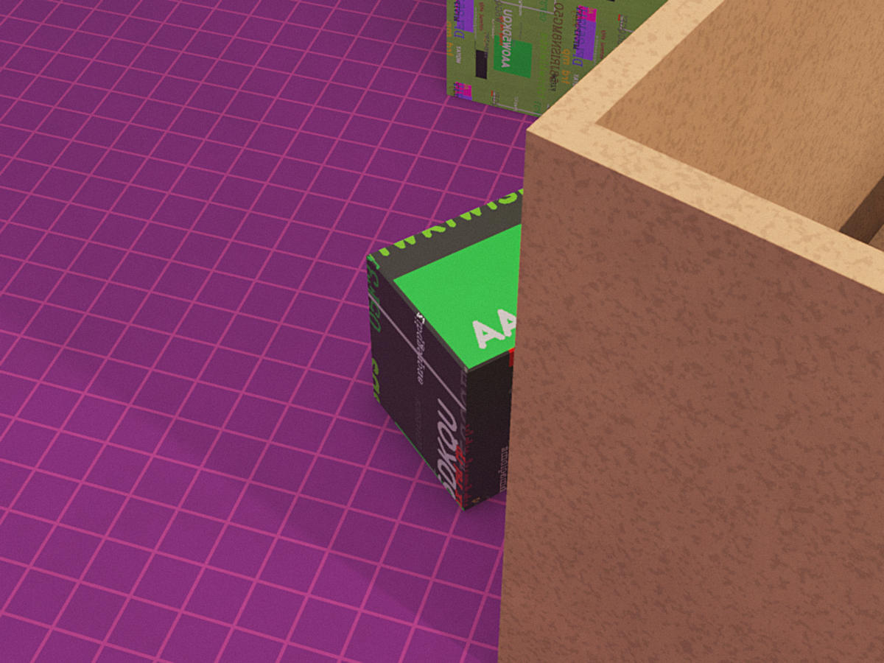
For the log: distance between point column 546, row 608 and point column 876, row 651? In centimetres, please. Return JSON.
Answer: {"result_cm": 10.8}
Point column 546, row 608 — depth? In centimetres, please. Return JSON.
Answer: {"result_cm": 41.0}
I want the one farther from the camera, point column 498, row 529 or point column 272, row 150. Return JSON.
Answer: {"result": "point column 272, row 150"}
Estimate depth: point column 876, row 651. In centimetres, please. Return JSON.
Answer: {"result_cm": 32.8}
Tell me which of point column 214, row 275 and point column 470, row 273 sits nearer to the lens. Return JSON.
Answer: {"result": "point column 470, row 273"}
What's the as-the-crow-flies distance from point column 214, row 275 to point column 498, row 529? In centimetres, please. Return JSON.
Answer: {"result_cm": 16.6}
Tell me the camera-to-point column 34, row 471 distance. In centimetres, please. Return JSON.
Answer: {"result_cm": 51.0}
